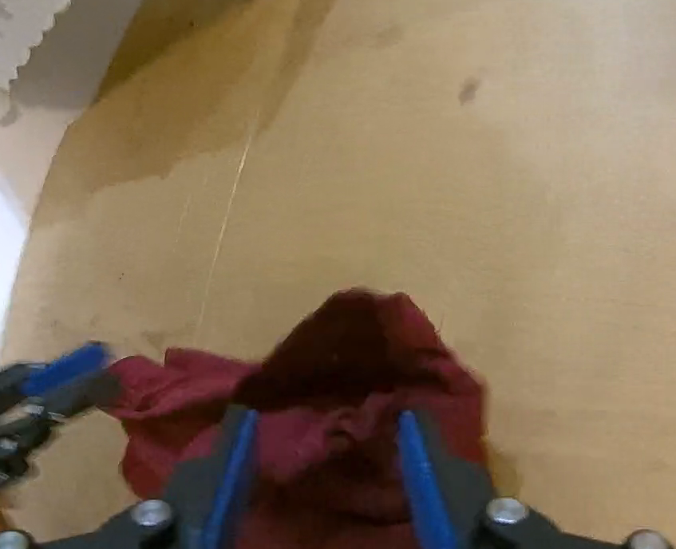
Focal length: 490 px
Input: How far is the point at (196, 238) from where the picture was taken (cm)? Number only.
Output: 38.7
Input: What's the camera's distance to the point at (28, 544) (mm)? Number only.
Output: 62
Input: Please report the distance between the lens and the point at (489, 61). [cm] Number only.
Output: 24.5
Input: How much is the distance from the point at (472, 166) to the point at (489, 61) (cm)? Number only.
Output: 6.8
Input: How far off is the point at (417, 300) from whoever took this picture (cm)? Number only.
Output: 23.2
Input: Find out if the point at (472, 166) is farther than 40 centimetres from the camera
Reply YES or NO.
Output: NO
